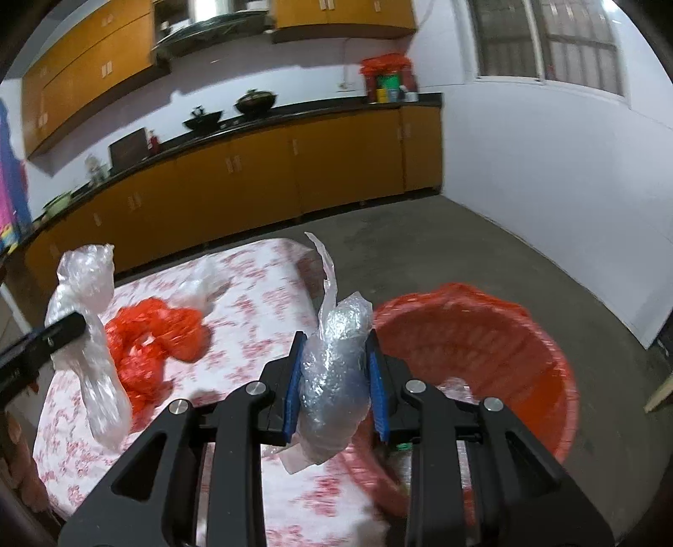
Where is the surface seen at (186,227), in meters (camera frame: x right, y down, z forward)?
(-1.022, -0.316, 1.547)

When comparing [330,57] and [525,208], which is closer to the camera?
[525,208]

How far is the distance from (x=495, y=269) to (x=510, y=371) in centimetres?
101.7

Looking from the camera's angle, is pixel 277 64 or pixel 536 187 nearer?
pixel 536 187

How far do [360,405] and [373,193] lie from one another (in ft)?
6.13

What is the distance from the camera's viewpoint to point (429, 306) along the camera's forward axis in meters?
0.32

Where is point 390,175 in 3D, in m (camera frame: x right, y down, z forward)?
(0.397, -0.721, 1.780)

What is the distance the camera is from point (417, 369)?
371 mm

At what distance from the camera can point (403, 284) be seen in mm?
1145

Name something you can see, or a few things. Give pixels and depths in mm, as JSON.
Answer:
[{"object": "red bags", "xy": [156, 337], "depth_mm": 278}, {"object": "table", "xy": [261, 303], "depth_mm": 373}, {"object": "red bin", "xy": [505, 337], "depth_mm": 291}]

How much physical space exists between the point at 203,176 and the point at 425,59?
1.90 meters

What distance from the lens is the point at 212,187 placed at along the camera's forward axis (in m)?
1.47

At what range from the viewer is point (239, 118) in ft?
5.15

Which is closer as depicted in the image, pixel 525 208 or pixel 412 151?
pixel 525 208

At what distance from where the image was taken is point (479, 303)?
1.001ft

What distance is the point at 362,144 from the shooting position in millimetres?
1603

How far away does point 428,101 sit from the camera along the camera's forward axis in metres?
1.61

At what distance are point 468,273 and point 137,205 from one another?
2.05 m
